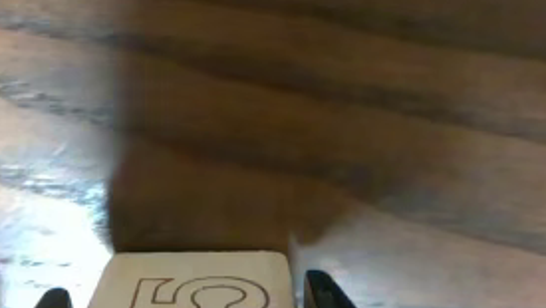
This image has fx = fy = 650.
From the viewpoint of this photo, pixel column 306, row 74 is 10.3 cm away.
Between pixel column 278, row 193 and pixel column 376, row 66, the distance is 2.6 cm.
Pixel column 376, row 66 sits 10.3 cm from the camera.
